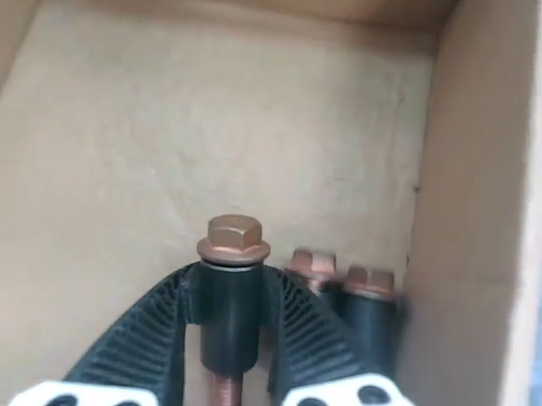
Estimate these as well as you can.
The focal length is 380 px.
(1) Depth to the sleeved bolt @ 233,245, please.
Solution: approx. 11.0 centimeters
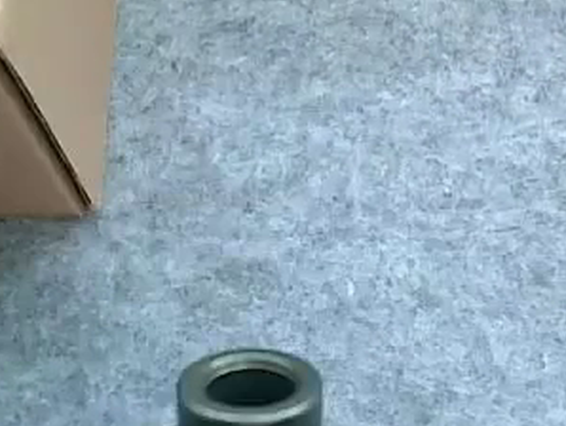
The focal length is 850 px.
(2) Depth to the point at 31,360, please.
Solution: approx. 19.7 centimeters
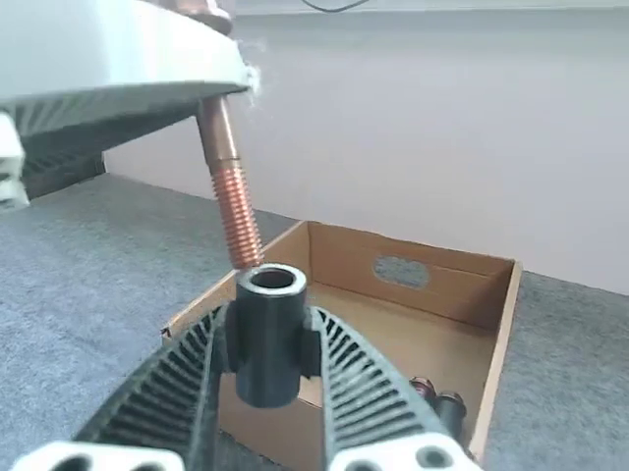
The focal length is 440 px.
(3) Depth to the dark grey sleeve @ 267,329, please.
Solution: approx. 11.4 centimeters
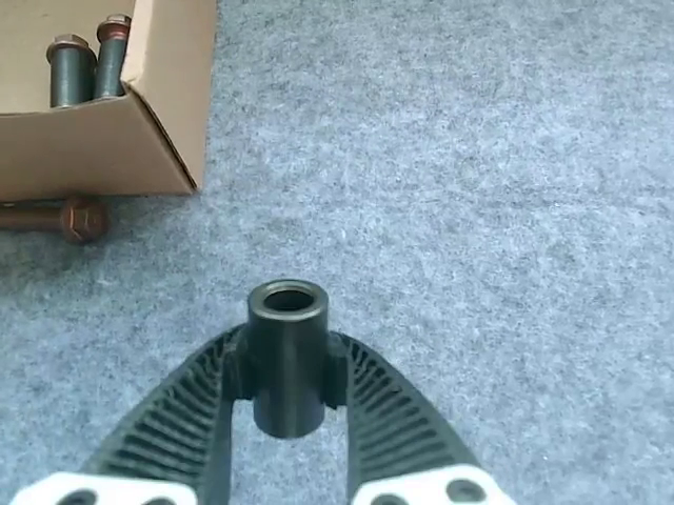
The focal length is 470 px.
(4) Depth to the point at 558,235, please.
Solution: approx. 18.5 centimeters
